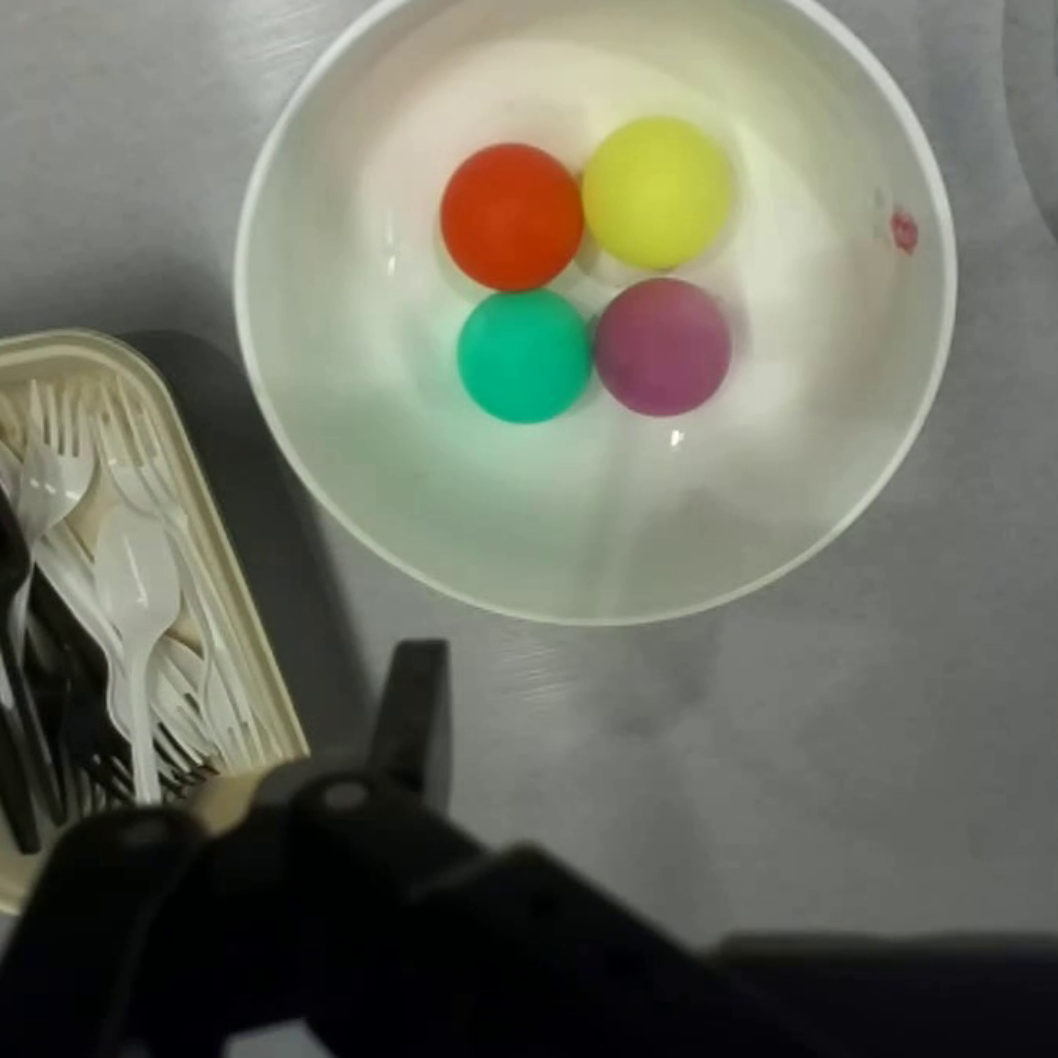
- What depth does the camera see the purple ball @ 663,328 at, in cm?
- roughly 32.3 centimeters
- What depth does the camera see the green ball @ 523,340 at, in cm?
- roughly 32.7 centimeters
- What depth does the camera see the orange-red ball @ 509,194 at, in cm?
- roughly 30.9 centimeters
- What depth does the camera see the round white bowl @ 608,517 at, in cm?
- roughly 35.6 centimeters
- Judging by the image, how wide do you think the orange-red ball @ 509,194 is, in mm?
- roughly 39 millimeters
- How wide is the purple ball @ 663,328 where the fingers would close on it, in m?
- roughly 0.039 meters
